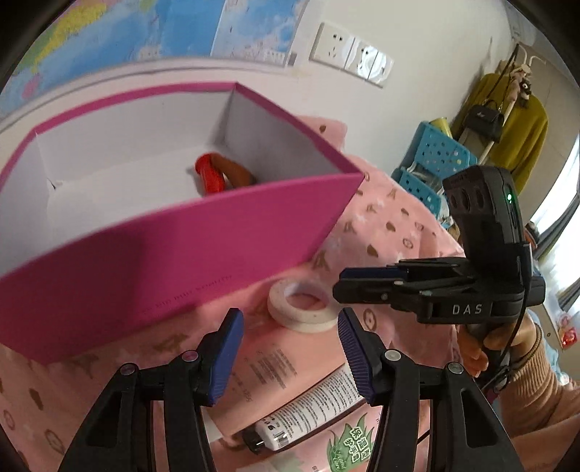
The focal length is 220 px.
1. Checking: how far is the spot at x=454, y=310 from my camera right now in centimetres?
9.2 cm
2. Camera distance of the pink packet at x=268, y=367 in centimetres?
12.2 cm
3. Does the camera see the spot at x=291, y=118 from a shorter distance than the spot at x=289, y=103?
yes
